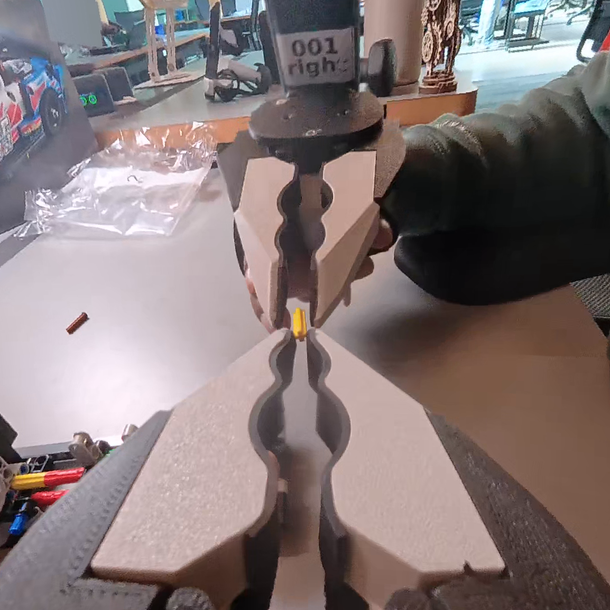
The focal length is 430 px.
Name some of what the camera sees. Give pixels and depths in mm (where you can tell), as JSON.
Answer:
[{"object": "brown pin", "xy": [77, 322], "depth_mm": 364}, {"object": "clear bag", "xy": [124, 191]}, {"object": "axle", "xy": [298, 326]}]

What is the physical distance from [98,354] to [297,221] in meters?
0.202

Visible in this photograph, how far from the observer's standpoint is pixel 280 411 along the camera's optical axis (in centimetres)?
22.6

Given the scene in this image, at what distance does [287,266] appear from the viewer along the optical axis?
185 mm

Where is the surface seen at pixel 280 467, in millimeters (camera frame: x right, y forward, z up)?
(-13, 220, -90)

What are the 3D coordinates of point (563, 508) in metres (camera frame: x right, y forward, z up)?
(0.120, 0.185, -0.096)

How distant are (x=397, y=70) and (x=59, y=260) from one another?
56.6 cm

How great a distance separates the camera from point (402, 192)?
30.3 centimetres

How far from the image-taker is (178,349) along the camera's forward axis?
323mm

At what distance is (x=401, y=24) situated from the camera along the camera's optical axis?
0.697m

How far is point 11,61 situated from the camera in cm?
58.4

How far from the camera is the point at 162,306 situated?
38.0 cm

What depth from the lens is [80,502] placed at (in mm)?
69

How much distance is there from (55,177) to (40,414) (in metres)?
0.474

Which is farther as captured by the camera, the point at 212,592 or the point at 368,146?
the point at 368,146

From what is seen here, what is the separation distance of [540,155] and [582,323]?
0.423 feet
